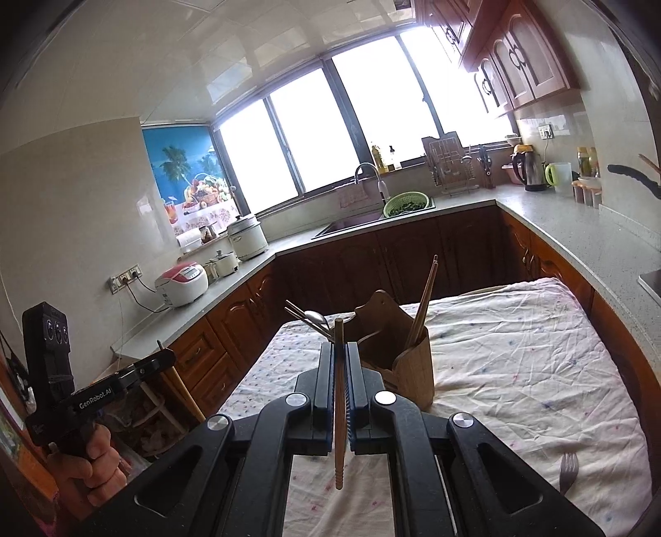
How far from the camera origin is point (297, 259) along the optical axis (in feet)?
5.451

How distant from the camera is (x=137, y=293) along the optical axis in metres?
1.227

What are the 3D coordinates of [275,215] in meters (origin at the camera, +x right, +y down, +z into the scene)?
(-0.560, -0.633, 2.246)

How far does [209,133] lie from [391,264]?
225.5 centimetres

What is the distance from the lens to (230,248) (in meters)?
2.009

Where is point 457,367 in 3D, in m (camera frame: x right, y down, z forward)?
(0.211, 0.145, 0.390)

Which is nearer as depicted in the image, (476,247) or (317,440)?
(317,440)

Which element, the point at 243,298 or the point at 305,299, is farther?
the point at 305,299

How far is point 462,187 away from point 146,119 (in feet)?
8.178

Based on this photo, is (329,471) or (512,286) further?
(512,286)

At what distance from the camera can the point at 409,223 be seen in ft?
4.344

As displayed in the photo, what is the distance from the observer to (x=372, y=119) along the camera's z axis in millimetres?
1755

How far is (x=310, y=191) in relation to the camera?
86.27 inches

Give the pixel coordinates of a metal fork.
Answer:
(568,471)

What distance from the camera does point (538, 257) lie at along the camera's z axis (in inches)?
27.29

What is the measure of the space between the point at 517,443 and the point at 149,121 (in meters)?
2.663

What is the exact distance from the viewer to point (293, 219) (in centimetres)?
219.7

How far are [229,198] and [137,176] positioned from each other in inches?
42.66
